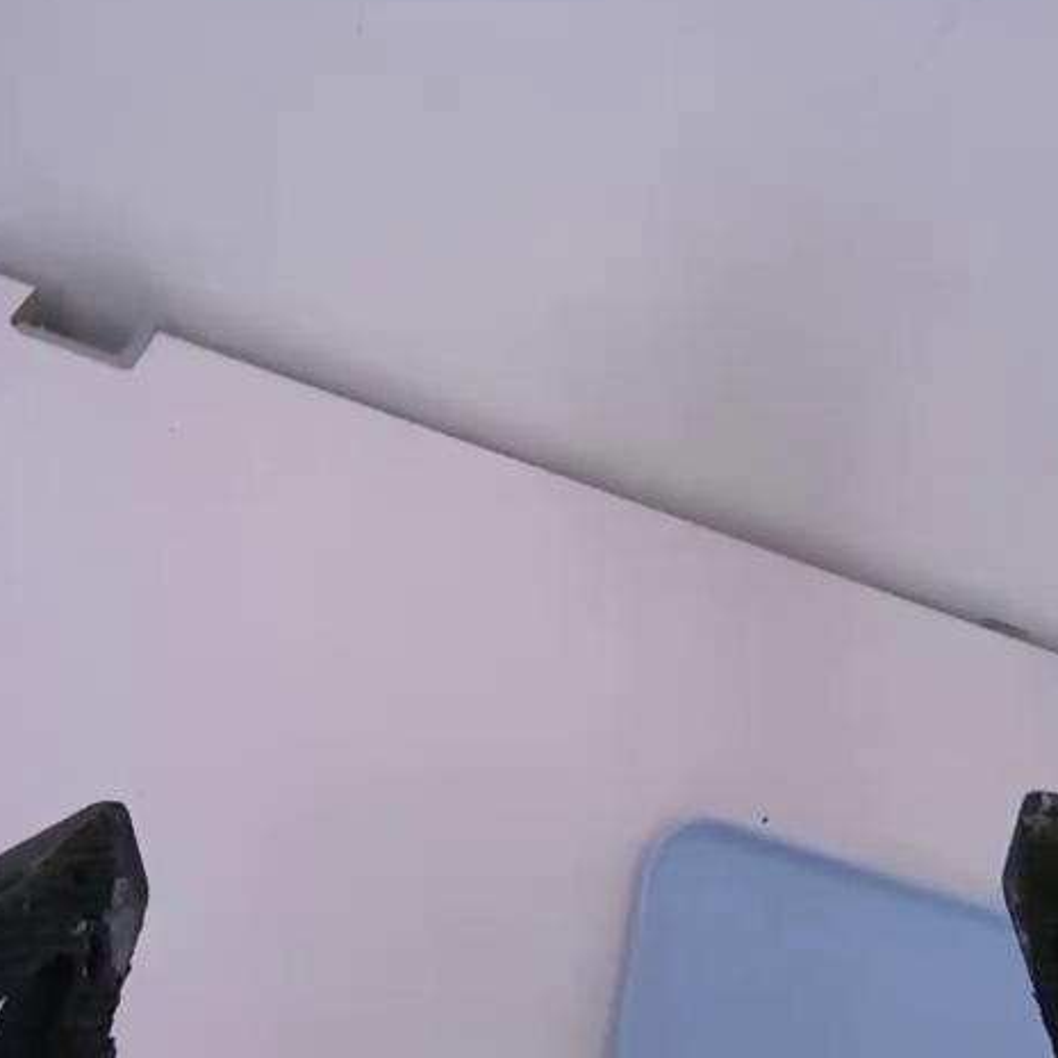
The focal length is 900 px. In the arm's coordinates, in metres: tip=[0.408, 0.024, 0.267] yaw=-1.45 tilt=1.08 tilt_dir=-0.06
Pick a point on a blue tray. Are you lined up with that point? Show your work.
Blue tray: at (774, 949)
Spot straight below the gripper: (334, 1049)
Gap right in the image ≈ 0.190 m
Gap up in the image ≈ 0.042 m
Image right, in the arm's axes = (cos(yaw), sin(yaw)) = (cos(-1.45), sin(-1.45)) = (0.121, -0.993)
Image up, in the arm's axes = (-sin(yaw), cos(yaw)) = (0.993, 0.121)
Move = gap right × image right + gap up × image up = 0.190 × (0.121, -0.993) + 0.042 × (0.993, 0.121) = (0.065, -0.184) m
Goal = tip + move = (0.408, 0.024) + (0.065, -0.184) = (0.473, -0.160) m
Distance to move = √(0.065² + (-0.184)²) = 0.195 m
Lined up (within 0.02 m)? 0.195 ≥ 0.02, so no
